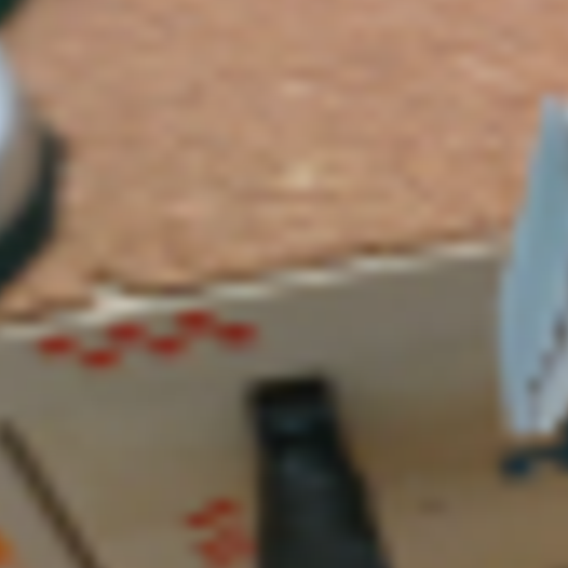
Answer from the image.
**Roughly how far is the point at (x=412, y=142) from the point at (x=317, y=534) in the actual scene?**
The actual distance between the point at (x=412, y=142) and the point at (x=317, y=534) is close to 3.7 in.

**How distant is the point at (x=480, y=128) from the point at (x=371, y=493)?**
The real-world distance between the point at (x=371, y=493) and the point at (x=480, y=128) is approximately 4.9 in.

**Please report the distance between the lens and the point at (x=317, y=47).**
The distance between the lens and the point at (x=317, y=47) is 13.2 in.

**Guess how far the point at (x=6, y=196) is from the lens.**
In this image, the depth of the point at (x=6, y=196) is roughly 11.6 in.

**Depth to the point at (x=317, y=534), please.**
From the lens, the point at (x=317, y=534) is about 13.3 in away.

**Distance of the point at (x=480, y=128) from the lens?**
Seen from the camera, the point at (x=480, y=128) lies at a depth of 12.5 in.

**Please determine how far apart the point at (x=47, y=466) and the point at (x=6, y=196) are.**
Between the point at (x=47, y=466) and the point at (x=6, y=196), the distance is 3.8 in.

